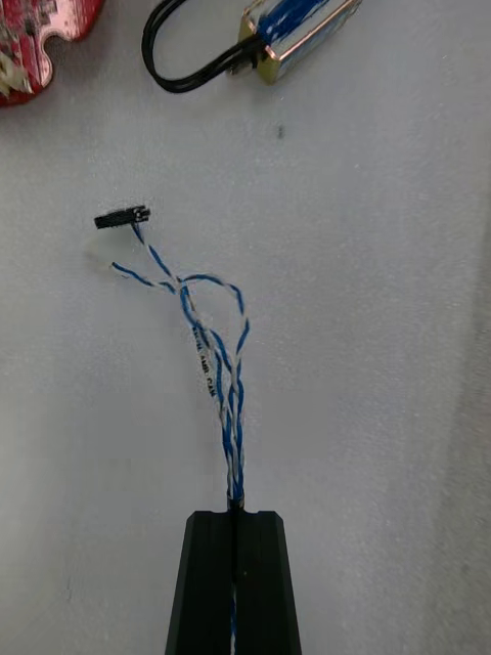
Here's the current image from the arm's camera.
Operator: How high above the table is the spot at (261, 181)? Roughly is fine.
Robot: Measured up from the table, the spot at (261, 181) is at 0 cm.
